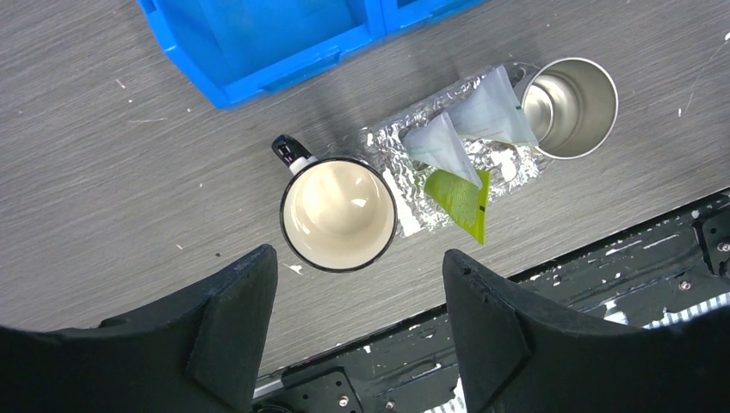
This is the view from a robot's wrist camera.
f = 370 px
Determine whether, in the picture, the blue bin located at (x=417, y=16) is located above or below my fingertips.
above

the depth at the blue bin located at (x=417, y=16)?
roughly 297 mm

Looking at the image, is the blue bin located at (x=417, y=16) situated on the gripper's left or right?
right

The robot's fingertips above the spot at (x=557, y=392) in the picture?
yes

